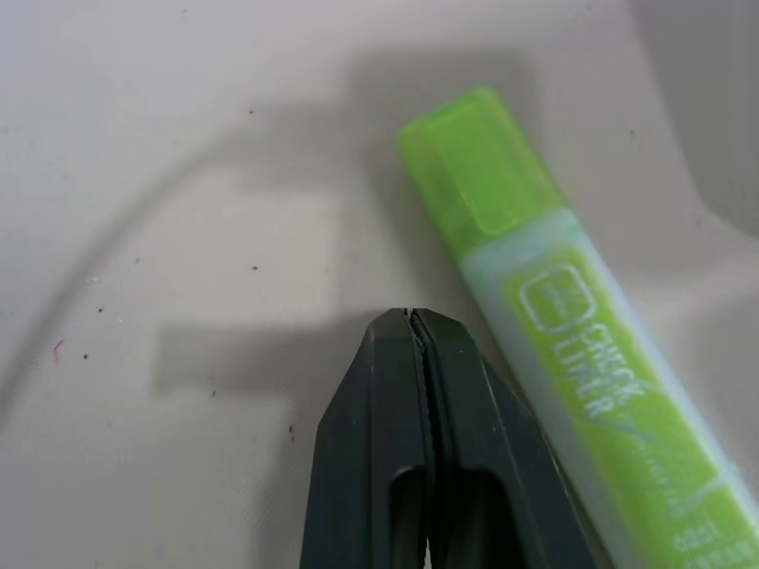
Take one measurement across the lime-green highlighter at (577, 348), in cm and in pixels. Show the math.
Actual size ~ 2.3 cm
Opposite edges: (519, 380), (636, 317)
Size in pixels = sqrt((636 - 519)**2 + (380 - 317)**2) = 133 px
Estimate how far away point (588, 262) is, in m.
0.082
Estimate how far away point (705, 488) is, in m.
0.074
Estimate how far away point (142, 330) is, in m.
0.102
